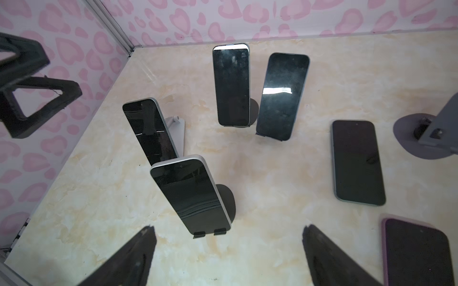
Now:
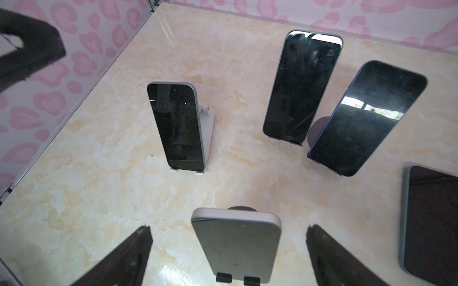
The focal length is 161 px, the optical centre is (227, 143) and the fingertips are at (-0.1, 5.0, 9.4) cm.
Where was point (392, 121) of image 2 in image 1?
[299, 90]
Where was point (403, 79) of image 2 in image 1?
[295, 60]
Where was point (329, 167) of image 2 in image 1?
[272, 137]
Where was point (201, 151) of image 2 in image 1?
[174, 150]
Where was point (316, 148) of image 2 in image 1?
[259, 125]
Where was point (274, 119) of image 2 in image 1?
[224, 111]
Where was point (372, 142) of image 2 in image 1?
[292, 109]
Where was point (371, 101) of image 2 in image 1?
[281, 81]
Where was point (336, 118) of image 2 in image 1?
[264, 98]
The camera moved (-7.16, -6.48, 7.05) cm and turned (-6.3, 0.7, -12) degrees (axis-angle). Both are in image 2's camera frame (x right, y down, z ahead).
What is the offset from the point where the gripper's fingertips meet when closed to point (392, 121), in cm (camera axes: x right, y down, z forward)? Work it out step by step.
Match in image 1: (299, 90)
Lens distortion: small
With the camera's turn undone = (299, 90) rotated by (6.3, -0.7, 12) degrees = (311, 87)
Disparity in x = 311 - 392 = -81 px
Pixels from centre = 311 - 227 = 84 px
Depth = (focal length * move right - pixels from centre * move ahead) / disparity = (161 * (-7.16) - 84 * 7.05) / (-81) = (-1152.76 - 592.2) / (-81) = -1744.96 / (-81) = 21.5 cm
Right of the camera ~ 22.1 cm
Down from the camera ~ -2.8 cm
Offset = (right, down, depth) - fingertips = (22.1, -2.8, 21.5) - (-0.1, 5.0, 9.4) = (22.2, -7.8, 12.1) cm
Between the fingers? no
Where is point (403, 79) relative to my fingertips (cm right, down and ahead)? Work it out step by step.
Match in image 1: (295, 60)
Lens distortion: small
With the camera's turn undone = (295, 60) rotated by (6.3, -0.7, 12) degrees = (315, 54)
Disparity in x = 315 - 403 = -88 px
Pixels from centre = 315 - 227 = 88 px
Depth = (focal length * move right - pixels from centre * move ahead) / disparity = (161 * (-7.16) - 88 * 7.05) / (-88) = (-1152.76 - 620.4) / (-88) = -1773.16 / (-88) = 20.1 cm
Right of the camera ~ 22.1 cm
Down from the camera ~ -7.5 cm
Offset = (right, down, depth) - fingertips = (22.1, -7.5, 20.1) - (-0.1, 5.0, 9.4) = (22.2, -12.5, 10.7) cm
Between the fingers? no
